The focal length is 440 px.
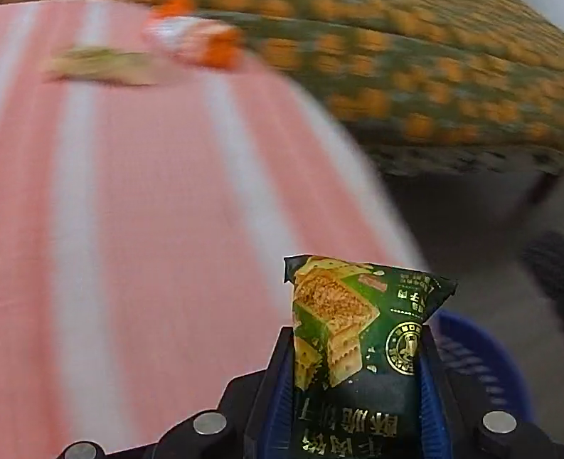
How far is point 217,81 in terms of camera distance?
0.356 meters

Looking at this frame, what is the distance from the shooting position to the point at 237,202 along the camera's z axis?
0.869ft

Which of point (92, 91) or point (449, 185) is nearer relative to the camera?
point (92, 91)

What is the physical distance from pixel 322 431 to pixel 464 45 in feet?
2.450

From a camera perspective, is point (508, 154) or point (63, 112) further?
point (508, 154)

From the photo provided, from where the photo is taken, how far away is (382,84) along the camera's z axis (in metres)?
0.584

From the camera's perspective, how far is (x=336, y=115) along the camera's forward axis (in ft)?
1.851

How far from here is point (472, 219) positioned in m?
1.077

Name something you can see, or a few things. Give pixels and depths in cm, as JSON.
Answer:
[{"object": "green wrapper", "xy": [358, 330], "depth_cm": 10.7}]

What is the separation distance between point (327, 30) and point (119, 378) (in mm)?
525

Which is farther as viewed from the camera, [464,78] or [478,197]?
[478,197]

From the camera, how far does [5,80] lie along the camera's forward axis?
295mm

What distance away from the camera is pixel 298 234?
0.852ft

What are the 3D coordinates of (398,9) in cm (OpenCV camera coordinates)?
(17.6, -35.8, 62.4)

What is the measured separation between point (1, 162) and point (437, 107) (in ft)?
1.915

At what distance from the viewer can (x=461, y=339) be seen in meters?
0.528

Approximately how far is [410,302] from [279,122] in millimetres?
251

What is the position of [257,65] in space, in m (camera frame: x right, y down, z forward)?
(-0.027, -0.155, 0.394)
